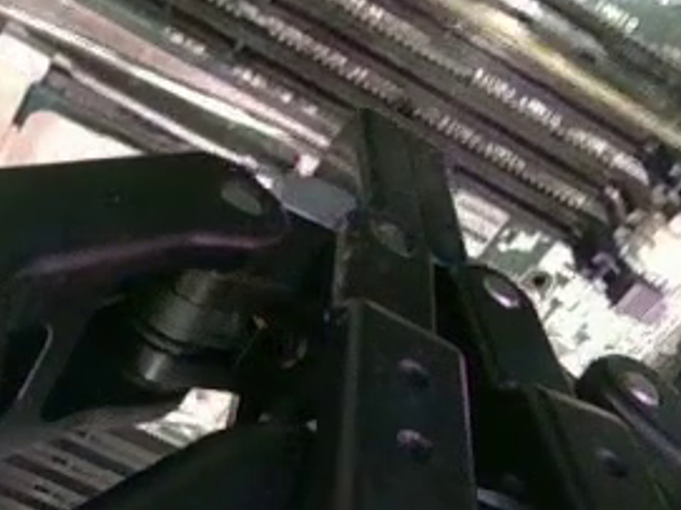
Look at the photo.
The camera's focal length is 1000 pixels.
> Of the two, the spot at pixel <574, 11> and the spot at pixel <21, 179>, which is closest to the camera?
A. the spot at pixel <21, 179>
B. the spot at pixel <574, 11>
A
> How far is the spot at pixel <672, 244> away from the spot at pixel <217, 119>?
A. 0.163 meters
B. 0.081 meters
B
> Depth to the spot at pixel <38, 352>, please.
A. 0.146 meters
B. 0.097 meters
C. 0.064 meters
B
